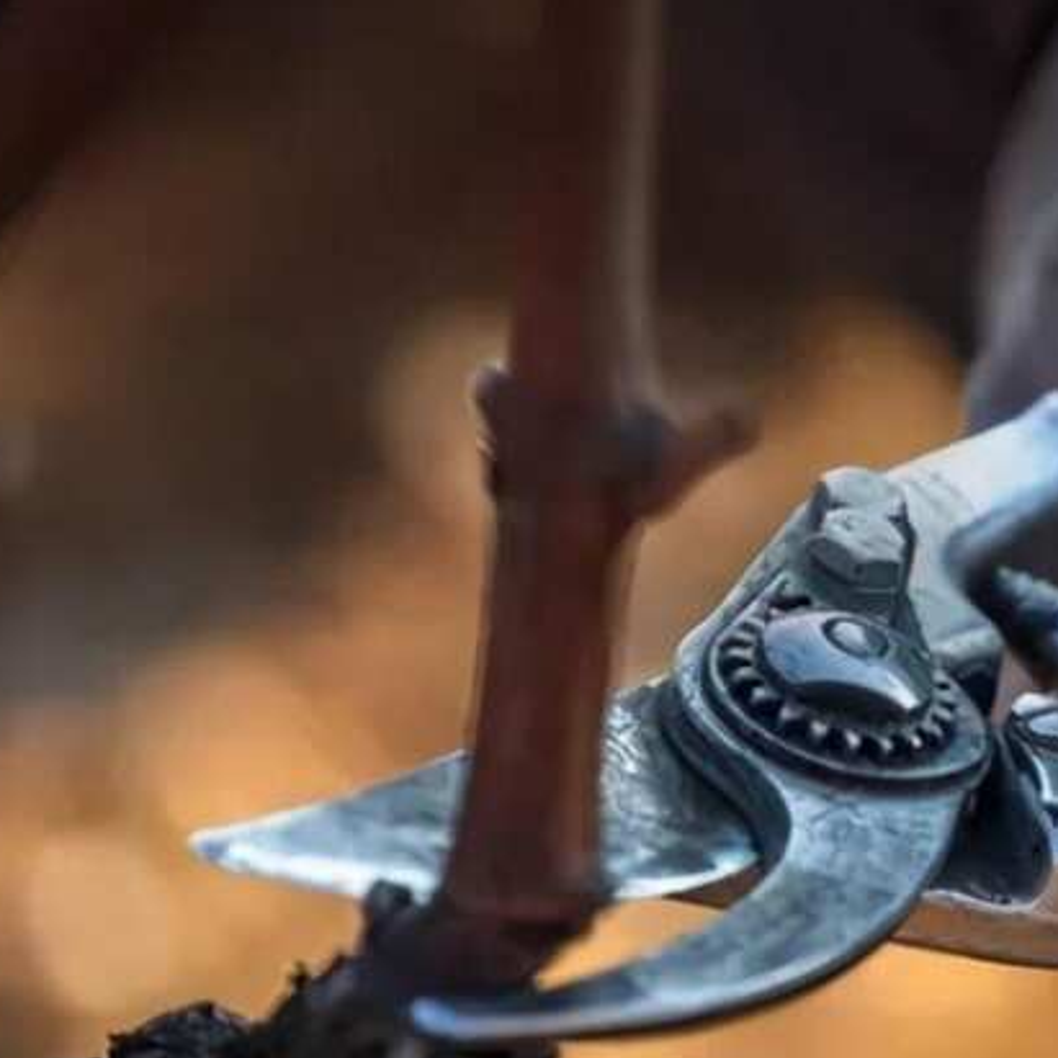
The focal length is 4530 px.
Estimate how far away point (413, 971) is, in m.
0.426
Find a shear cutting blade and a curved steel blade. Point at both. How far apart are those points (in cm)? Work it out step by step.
Shear cutting blade: at (426, 801), depth ≈ 45.0 cm
Curved steel blade: at (781, 917), depth ≈ 45.2 cm
Gap across the image ≈ 3.7 cm
Depth gap = 45.2 - 45.0 = 0.2 cm
Straight-line distance = sqrt(gap across the image^2 + depth gap^2) = sqrt(3.7^2 + 0.2^2) = 3.7 cm
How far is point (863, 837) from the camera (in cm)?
47.3
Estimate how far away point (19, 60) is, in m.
0.375
